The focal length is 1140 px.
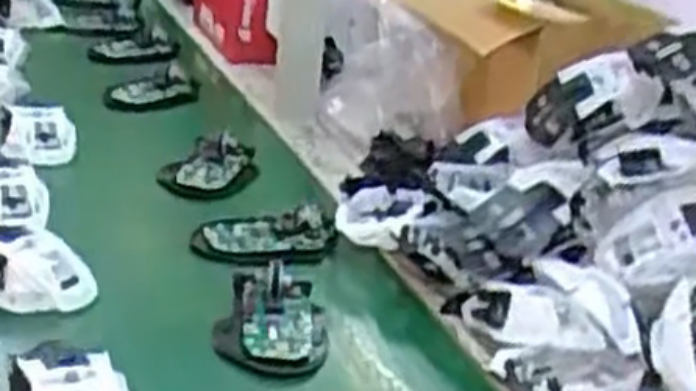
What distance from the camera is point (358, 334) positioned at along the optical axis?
790 millimetres

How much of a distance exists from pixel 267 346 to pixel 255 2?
2.018 ft

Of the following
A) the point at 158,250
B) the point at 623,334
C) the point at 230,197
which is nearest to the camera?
the point at 623,334

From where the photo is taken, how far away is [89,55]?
4.075 feet

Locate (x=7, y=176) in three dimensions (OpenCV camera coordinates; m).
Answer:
(-0.263, -0.014, 0.863)

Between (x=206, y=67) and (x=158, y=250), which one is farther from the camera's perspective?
(x=206, y=67)

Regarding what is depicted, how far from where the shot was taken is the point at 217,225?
888mm

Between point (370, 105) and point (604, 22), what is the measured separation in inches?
8.64

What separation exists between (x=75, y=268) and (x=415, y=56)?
0.387 metres

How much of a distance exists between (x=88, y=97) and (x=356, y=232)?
39.4 cm

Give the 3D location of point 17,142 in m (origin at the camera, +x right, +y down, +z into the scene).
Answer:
(-0.283, -0.045, 0.958)

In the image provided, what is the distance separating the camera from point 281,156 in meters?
1.049

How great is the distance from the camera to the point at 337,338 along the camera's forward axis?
76.6cm

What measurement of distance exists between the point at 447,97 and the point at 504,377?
40.0 centimetres

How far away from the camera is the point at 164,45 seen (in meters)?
1.273

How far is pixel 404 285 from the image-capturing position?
87.6 cm

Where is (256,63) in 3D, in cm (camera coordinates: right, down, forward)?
(-10.4, -15.1, 129.3)

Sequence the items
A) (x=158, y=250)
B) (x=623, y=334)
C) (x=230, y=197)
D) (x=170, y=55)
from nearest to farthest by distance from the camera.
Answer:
(x=623, y=334) < (x=158, y=250) < (x=230, y=197) < (x=170, y=55)

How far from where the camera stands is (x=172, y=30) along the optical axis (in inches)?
51.43

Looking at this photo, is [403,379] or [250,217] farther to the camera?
[250,217]

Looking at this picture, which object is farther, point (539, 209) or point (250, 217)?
point (250, 217)

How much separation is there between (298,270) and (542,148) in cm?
22.9

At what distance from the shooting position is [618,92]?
0.895 m
